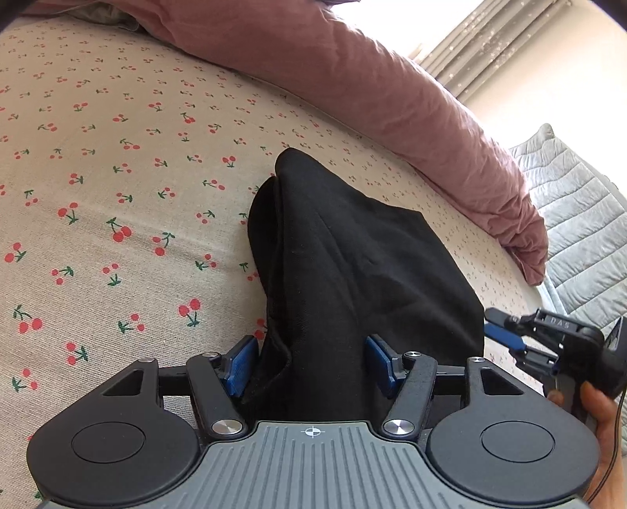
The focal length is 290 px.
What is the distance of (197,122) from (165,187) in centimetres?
10.1

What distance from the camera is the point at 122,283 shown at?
0.128 metres

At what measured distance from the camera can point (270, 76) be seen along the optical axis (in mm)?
358

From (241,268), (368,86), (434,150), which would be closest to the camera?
(241,268)

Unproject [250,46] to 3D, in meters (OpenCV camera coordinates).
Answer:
(-0.088, -0.307, 0.306)

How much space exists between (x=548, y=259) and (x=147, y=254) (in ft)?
4.704

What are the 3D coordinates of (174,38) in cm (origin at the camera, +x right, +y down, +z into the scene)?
(-20.0, -33.1, 28.0)

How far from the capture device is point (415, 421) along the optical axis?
6.2 centimetres

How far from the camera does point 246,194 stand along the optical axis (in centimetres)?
22.4

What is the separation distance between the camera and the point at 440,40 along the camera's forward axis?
152.1cm

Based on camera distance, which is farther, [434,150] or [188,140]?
[434,150]

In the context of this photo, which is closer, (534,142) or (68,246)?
(68,246)

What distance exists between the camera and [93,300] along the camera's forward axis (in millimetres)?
112

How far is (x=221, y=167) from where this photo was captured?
0.223m

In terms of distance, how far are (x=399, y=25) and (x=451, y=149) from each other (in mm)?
2017

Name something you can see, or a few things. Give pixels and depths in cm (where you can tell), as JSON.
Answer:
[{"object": "cherry-print bedsheet", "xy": [98, 176], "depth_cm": 14.6}, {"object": "grey quilted cover", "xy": [580, 219]}, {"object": "black pants", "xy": [353, 266]}, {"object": "pink duvet", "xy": [372, 90], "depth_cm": 38.8}]

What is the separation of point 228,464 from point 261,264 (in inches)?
5.75

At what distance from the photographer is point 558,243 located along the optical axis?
985mm
